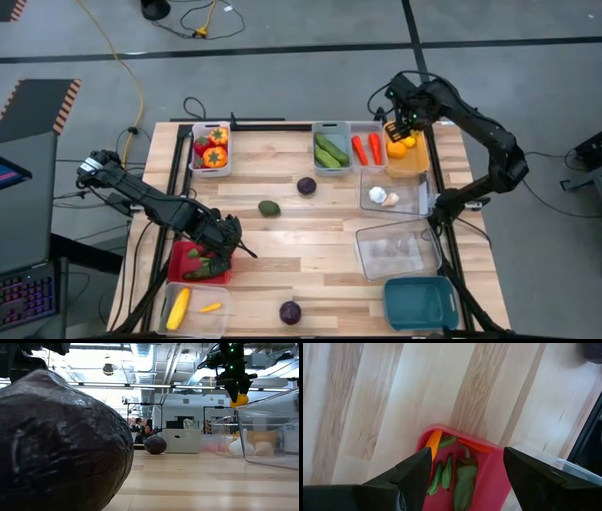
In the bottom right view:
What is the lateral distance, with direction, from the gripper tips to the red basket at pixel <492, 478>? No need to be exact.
Right by 5 cm
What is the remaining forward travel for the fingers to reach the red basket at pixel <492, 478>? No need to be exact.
8 cm
